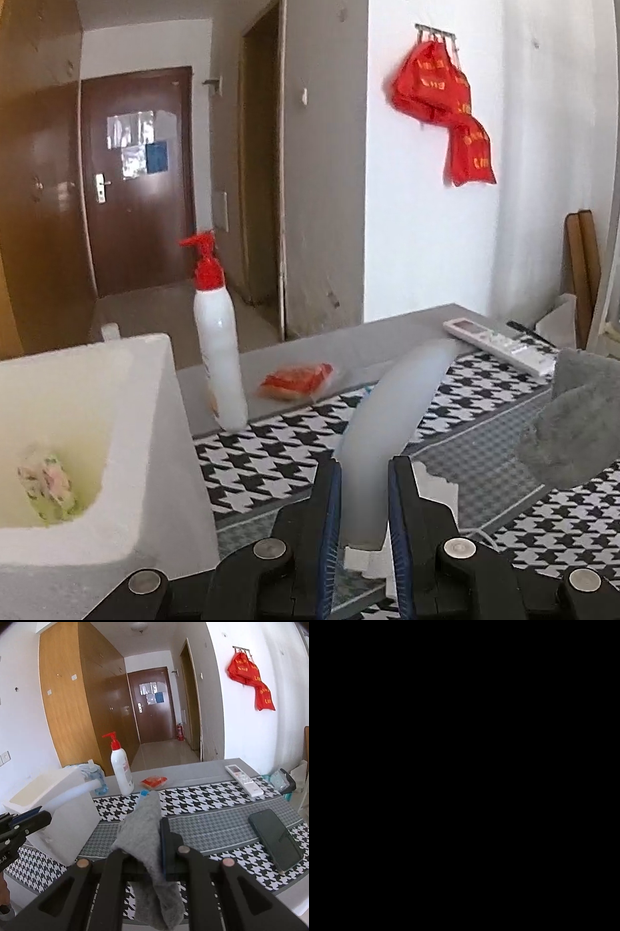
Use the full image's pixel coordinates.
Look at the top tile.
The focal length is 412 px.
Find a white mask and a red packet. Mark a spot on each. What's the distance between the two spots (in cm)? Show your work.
White mask: pixel (430, 487), depth ≈ 32.9 cm
Red packet: pixel (296, 379), depth ≈ 46.5 cm
Difference across the image ≈ 15.6 cm
Depth difference = 46.5 - 32.9 = 13.6 cm
Straight-line distance = √(difference across the image² + depth difference²) = √(15.6² + 13.6²) = 20.7 cm
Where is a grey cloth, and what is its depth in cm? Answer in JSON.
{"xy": [593, 427], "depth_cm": 16.1}
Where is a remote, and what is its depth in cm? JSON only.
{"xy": [500, 346], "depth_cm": 56.1}
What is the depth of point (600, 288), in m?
1.341
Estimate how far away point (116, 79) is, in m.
2.434
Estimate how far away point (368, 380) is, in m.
0.506
